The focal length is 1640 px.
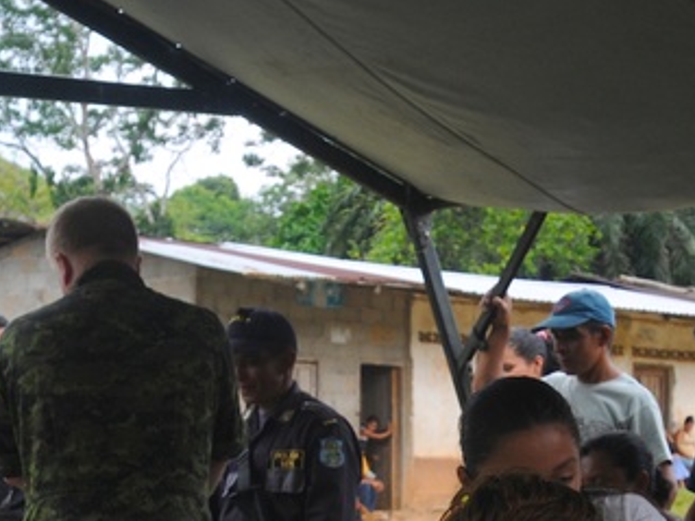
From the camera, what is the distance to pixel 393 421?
72.2ft

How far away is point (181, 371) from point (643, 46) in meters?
1.43

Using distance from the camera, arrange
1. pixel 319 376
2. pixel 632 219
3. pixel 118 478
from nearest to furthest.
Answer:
pixel 118 478 → pixel 319 376 → pixel 632 219

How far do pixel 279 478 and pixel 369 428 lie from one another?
53.9 feet

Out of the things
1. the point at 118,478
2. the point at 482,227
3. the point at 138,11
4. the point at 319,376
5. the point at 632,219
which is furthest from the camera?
the point at 632,219

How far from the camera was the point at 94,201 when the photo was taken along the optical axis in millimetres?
4265

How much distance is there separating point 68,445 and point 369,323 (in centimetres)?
1764

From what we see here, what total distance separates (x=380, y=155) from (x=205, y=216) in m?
47.2

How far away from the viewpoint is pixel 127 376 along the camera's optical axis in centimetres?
411

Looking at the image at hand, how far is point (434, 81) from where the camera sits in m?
4.91

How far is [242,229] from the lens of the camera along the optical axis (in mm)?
49889

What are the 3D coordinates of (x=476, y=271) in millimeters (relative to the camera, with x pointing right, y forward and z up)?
(2217, 28209, -188)

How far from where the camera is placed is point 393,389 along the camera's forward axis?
2207cm

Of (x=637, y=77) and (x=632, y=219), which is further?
(x=632, y=219)

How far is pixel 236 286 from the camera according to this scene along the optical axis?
66.2 feet

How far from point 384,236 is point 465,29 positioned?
82.6 ft

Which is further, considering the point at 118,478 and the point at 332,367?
the point at 332,367

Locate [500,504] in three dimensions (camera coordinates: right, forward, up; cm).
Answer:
(22, 231, -35)

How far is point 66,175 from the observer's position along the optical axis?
36.0m

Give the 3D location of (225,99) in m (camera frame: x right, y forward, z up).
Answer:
(-0.43, 5.82, 0.57)

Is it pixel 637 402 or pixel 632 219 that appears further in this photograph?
pixel 632 219

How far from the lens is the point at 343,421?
5.29 m

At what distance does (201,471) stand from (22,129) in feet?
109
